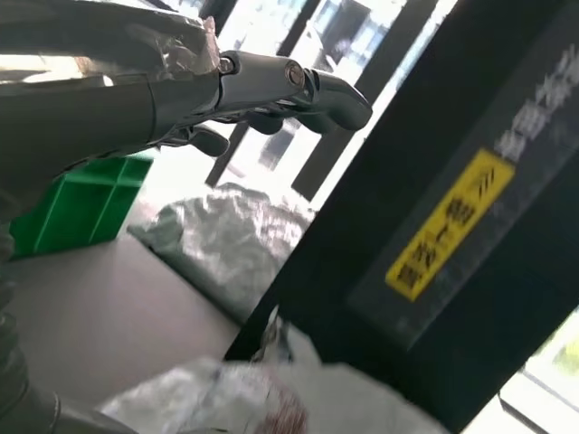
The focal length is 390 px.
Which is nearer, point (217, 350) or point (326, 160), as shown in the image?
point (217, 350)

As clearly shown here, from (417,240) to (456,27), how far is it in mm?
124

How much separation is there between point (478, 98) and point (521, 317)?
0.126m

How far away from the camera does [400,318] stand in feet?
0.799

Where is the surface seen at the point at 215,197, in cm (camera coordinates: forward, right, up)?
(46.8, -9.0, 2.4)

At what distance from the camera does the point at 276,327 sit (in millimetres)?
266

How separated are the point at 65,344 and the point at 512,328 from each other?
0.827 feet

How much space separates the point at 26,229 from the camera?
25.3 cm

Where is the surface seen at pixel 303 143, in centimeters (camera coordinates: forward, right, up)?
(289.8, 9.9, 54.7)

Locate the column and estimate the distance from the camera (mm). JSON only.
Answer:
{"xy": [465, 207], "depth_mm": 228}

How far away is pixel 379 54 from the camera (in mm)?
2591

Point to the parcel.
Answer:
(247,407)

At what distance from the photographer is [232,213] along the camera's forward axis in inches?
17.38

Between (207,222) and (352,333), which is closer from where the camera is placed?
(352,333)

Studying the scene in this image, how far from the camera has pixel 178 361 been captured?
9.86 inches

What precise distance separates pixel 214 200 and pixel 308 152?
2.480 metres

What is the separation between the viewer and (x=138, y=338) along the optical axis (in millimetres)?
247

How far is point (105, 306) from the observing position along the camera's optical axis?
25.7 cm

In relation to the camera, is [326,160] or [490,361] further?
[326,160]
